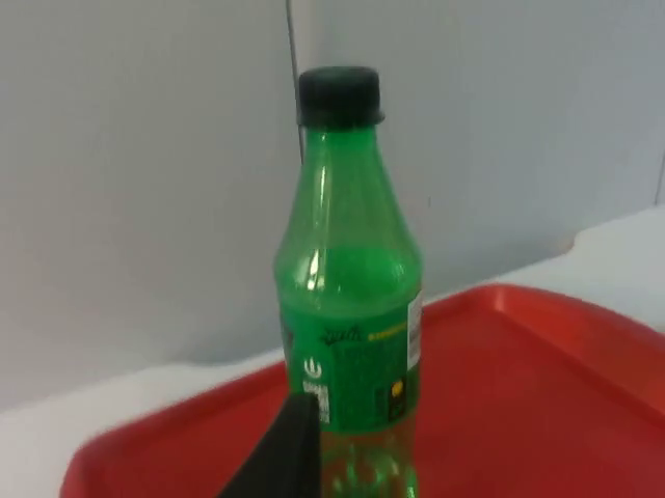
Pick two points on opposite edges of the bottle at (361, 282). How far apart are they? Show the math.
True size ≈ 5.8 cm
Opposite edges: (275, 282), (421, 282)
Apparent size = 421 − 275 = 146 px
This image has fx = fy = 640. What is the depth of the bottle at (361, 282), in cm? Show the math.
Distance from the camera = focal length × true size / apparent size = 640 × 5.8 / 146 = 25.4 cm
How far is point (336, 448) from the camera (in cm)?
28.3
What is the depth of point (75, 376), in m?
0.448
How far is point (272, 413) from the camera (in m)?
0.418
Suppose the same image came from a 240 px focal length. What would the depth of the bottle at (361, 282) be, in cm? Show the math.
Distance from the camera = focal length × true size / apparent size = 240 × 5.8 / 146 = 9.5 cm
